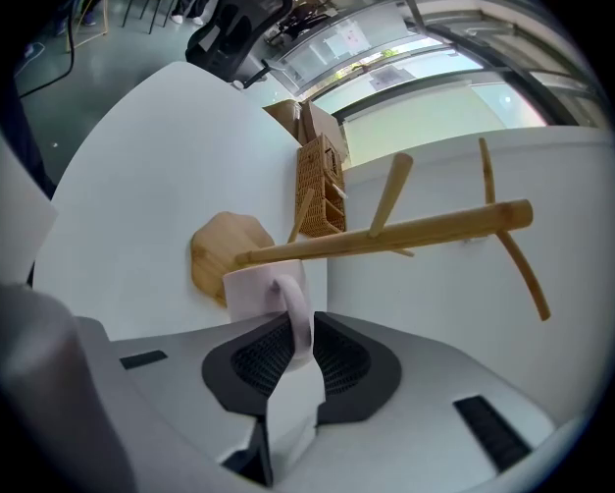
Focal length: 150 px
Need depth of the wooden mug tree near (x=385, y=236) from the camera. Answer: 10.4 cm
How far do you reckon the wooden mug tree near (x=385, y=236) is from point (x=435, y=257)? Answer: 48.1 cm
quick q: point (x=372, y=317) under 22 cm from the cam? Answer yes or no. Answer: no
what is distance of point (x=209, y=150) to the camera Answer: 20.9 cm
what is distance between point (x=213, y=153) and point (x=372, y=317) Answer: 66.1 cm
If I'm looking through this camera, how far away is point (x=288, y=174)? Answer: 38.7 cm
